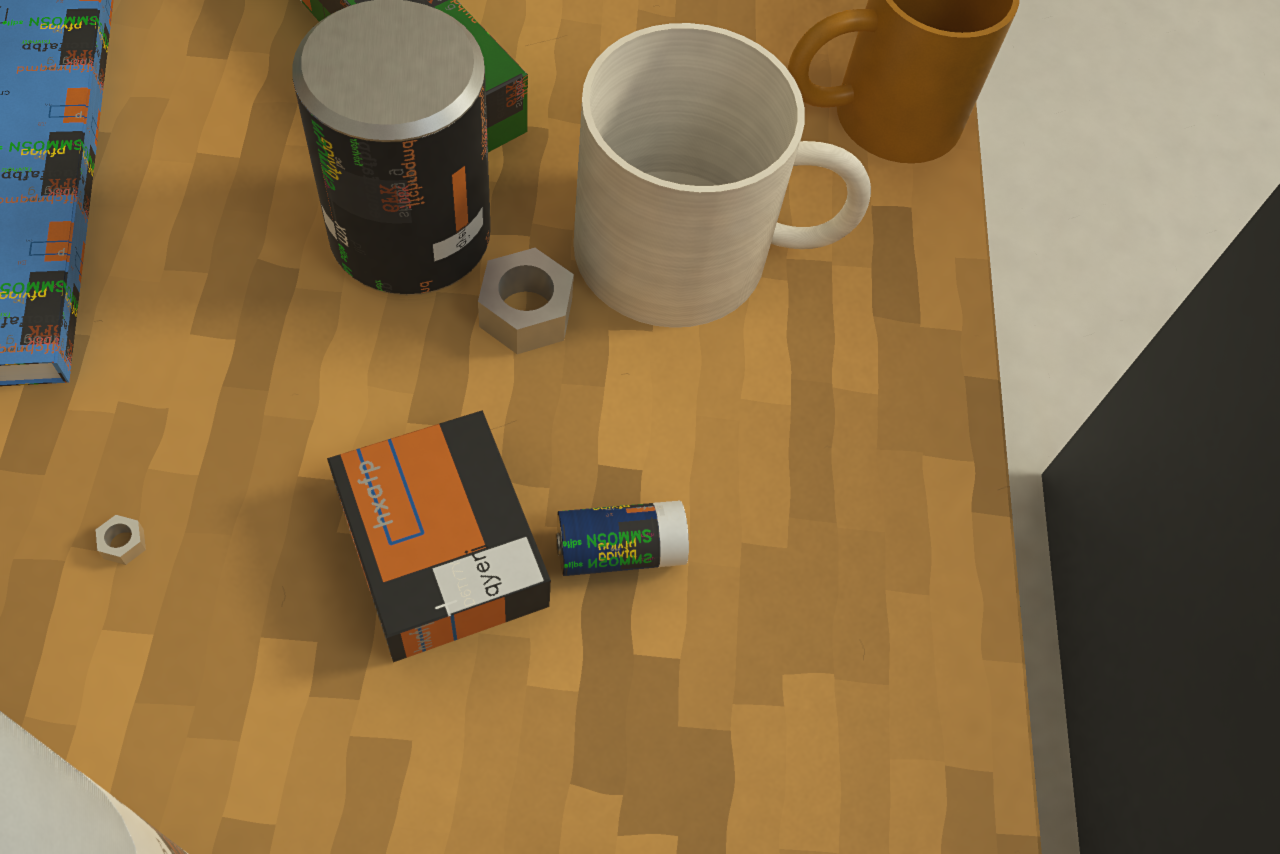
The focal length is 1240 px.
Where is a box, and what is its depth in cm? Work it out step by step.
Position in the image: (440, 534)
Edges: (409, 433), (475, 632)
Size in the image = √((475 - 409)² + (632 - 433)²) = 210 px
Physical size ≈ 8.3 cm
Distance = focal length × physical size / size in the image = 1240 × 8.3 / 210 = 49.0 cm
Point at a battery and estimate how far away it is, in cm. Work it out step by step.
Position in the image: (622, 538)
Edges: (556, 544), (687, 532)
Size in the image = √((687 - 556)² + (544 - 532)²) = 132 px
Physical size ≈ 5.2 cm
Distance = focal length × physical size / size in the image = 1240 × 5.2 / 132 = 48.8 cm
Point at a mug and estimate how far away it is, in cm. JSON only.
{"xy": [907, 71], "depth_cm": 57.3}
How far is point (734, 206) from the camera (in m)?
0.493
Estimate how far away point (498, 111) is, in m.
0.584
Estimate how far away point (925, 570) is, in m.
0.517
